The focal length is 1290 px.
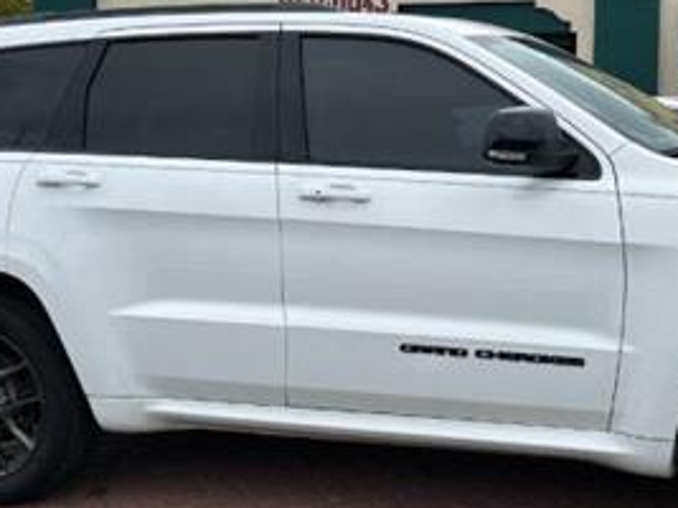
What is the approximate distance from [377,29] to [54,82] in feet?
4.34

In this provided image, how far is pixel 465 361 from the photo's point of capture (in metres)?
4.25

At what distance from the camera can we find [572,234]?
4071 millimetres

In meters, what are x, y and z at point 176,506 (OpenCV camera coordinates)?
(-0.63, 0.99, 5.12)

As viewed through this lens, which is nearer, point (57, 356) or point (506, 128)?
point (506, 128)

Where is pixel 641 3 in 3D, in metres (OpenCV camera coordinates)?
(3.09, -2.56, 13.03)

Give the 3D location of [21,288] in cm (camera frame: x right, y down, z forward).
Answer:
(-119, 13, 504)

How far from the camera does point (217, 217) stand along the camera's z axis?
4.60 meters

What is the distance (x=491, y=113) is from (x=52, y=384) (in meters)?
1.95

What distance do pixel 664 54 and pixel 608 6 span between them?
2.50 ft

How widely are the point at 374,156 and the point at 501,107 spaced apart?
0.47m

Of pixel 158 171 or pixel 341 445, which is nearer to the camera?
pixel 158 171

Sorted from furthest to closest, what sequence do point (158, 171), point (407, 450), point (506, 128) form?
point (407, 450) > point (158, 171) > point (506, 128)

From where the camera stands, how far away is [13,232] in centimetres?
492

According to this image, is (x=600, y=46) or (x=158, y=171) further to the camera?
(x=600, y=46)

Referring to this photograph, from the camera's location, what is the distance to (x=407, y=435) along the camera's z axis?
14.5 feet

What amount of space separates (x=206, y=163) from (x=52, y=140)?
69 cm

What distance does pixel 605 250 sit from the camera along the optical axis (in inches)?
159

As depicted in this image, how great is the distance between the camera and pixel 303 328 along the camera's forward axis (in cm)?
449

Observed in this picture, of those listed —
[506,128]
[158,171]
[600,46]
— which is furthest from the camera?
[600,46]

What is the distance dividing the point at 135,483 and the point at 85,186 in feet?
4.45

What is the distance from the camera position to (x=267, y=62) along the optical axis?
474 cm

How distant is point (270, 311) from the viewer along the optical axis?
179 inches
